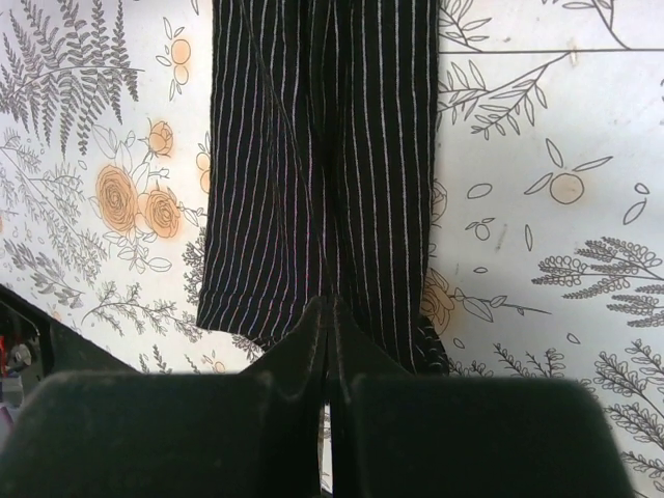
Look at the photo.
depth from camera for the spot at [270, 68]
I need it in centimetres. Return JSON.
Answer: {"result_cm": 15.8}
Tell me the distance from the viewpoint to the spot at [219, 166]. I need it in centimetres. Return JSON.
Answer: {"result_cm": 18.8}
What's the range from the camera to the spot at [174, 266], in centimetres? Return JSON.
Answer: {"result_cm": 22.6}
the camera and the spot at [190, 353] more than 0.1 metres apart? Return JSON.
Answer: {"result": true}
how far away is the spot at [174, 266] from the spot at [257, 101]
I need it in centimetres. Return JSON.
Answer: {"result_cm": 10.7}
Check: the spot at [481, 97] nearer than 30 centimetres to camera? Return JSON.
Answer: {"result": true}
